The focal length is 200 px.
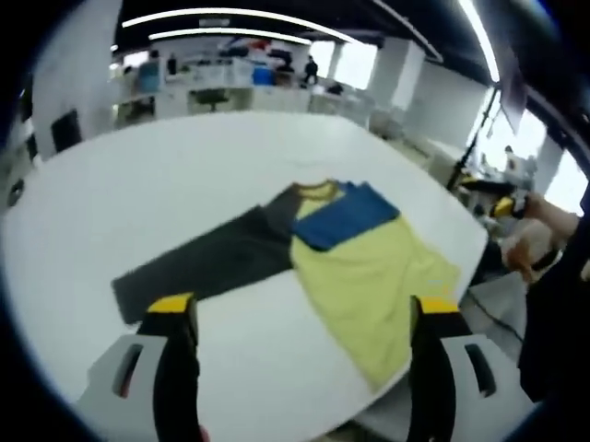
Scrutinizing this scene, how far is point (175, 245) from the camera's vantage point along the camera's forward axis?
11.28 inches

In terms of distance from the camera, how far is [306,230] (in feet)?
1.251

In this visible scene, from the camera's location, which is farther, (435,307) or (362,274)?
(362,274)

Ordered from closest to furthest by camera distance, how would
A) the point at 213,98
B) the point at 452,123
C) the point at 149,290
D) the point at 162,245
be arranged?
the point at 149,290, the point at 162,245, the point at 213,98, the point at 452,123

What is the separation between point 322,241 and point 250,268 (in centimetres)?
14.4

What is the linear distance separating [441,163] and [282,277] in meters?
2.460

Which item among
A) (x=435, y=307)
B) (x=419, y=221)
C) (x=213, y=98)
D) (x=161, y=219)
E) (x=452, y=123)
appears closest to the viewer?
(x=435, y=307)

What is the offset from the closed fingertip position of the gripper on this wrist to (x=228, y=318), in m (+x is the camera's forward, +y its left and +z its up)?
(0.105, 0.099, -0.090)

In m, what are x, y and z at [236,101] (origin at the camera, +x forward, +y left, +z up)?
(2.578, 1.032, 1.789)

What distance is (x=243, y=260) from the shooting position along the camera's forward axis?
0.306 m

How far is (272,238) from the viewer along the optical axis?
1.158ft

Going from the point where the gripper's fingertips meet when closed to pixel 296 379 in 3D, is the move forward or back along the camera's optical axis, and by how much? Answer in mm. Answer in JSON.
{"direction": "forward", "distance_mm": 61}

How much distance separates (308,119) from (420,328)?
3.700ft

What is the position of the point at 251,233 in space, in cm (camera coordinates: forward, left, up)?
(34.9, 9.3, -3.2)

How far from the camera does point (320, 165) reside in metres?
0.615

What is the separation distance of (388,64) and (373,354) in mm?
5075

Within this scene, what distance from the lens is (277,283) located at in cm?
29.2

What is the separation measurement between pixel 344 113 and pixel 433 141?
1.282 meters

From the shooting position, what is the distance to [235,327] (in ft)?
0.732

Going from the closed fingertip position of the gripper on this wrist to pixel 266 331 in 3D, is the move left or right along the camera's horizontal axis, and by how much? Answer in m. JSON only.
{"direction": "left", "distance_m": 0.046}

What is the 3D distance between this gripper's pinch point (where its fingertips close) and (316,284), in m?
0.187

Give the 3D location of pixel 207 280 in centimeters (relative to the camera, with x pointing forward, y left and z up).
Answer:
(26.1, 14.3, -9.8)

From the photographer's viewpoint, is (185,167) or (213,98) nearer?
(185,167)

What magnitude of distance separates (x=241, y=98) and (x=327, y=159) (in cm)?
241.3

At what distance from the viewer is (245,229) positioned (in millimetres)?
351

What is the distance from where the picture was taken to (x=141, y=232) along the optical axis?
28.0 cm
